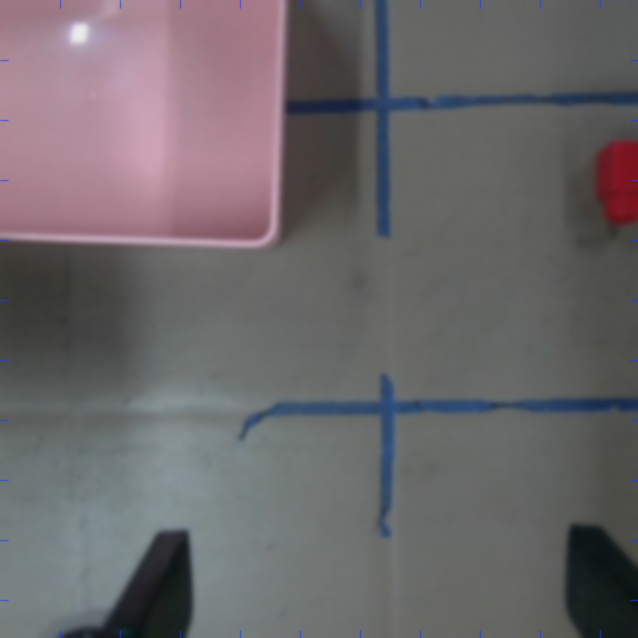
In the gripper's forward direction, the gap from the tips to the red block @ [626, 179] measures 30.7 centimeters.
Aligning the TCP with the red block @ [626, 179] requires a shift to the right.
